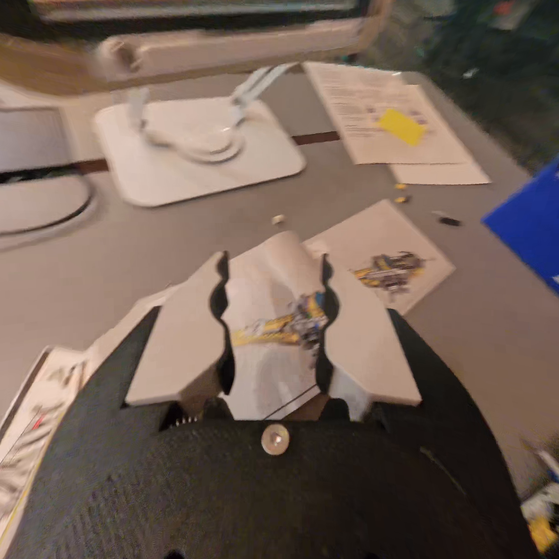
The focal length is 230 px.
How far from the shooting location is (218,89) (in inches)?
13.97

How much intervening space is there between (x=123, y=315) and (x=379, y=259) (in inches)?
10.52

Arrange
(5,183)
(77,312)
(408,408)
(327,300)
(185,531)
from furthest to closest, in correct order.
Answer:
(5,183) → (77,312) → (327,300) → (408,408) → (185,531)

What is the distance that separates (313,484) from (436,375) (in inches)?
1.85

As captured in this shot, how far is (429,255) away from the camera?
29.7cm

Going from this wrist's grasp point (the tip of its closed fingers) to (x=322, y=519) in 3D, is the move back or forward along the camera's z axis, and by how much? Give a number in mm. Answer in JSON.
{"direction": "back", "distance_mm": 113}

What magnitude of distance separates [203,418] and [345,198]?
1.010 ft

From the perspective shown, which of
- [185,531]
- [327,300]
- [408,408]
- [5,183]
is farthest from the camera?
[5,183]

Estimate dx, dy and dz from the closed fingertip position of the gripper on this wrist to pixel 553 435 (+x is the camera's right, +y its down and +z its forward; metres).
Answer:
(0.268, 0.166, 0.076)

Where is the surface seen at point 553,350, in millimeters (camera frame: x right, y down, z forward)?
(320, 82, 273)

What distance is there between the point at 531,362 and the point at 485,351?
0.191ft

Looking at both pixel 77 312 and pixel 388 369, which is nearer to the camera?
pixel 388 369

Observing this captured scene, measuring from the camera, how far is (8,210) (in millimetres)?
216

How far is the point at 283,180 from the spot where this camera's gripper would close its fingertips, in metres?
0.190

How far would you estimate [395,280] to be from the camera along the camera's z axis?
10.59 inches

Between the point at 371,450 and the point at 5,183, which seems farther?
the point at 5,183

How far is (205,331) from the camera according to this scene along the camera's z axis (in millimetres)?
81

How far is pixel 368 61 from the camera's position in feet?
6.987

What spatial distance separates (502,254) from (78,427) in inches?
17.92

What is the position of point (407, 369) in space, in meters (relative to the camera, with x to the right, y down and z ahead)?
(0.038, 0.027, 0.069)

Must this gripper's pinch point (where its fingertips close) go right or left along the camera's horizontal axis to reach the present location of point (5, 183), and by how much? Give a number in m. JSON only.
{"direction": "left", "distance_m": 0.266}

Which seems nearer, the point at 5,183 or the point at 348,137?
the point at 5,183

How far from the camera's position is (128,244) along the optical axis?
22.6 centimetres

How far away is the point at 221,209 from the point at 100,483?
9.88 inches

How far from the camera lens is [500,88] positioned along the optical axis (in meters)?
2.474

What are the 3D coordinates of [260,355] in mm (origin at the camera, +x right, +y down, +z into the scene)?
(-15, 63, 193)

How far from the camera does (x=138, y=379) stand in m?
0.066
